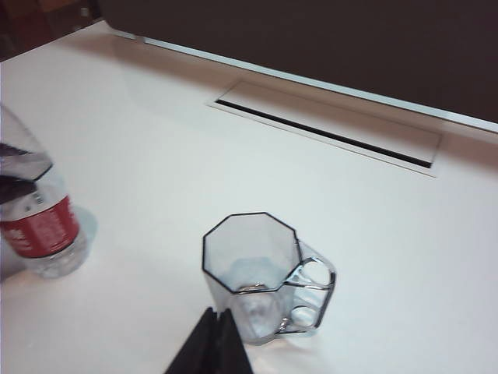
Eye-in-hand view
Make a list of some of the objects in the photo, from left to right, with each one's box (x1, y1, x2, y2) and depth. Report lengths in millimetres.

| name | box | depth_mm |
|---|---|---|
| clear plastic bottle | [0, 106, 89, 278] | 324 |
| clear plastic mug | [202, 213, 336, 344] | 354 |

